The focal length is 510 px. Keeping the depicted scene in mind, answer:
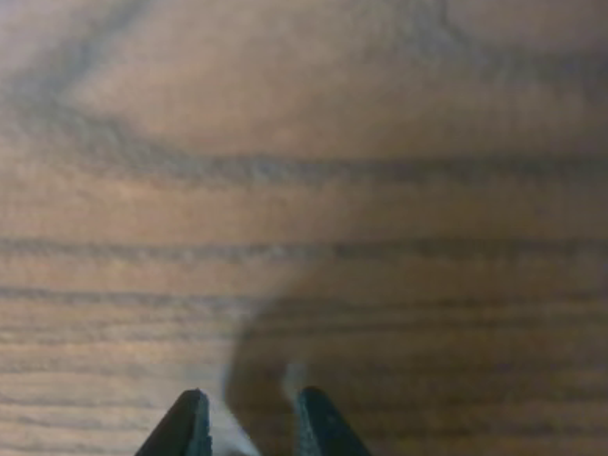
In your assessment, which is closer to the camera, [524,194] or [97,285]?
[524,194]

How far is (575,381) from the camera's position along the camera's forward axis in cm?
9.0

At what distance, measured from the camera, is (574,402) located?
0.09 metres

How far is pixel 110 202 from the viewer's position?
0.395 ft

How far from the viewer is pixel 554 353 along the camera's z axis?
0.299ft

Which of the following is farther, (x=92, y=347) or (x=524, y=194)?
(x=92, y=347)

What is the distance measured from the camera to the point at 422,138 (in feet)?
0.33

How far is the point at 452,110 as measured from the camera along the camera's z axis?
0.10m

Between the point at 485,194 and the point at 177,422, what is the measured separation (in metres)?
0.07

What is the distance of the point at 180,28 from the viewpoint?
119mm

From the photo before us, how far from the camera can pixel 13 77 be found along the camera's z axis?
134mm

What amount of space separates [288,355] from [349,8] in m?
0.07

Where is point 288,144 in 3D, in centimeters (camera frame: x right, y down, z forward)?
(-0.4, -1.8, 10.9)

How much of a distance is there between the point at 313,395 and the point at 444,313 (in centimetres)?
2.9

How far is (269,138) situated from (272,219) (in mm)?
18

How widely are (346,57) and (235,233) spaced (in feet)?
0.14

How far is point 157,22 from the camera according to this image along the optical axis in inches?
4.78

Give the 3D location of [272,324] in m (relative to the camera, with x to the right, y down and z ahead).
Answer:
(-0.007, 0.020, 0.106)

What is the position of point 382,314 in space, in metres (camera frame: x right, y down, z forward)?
(0.015, 0.017, 0.100)
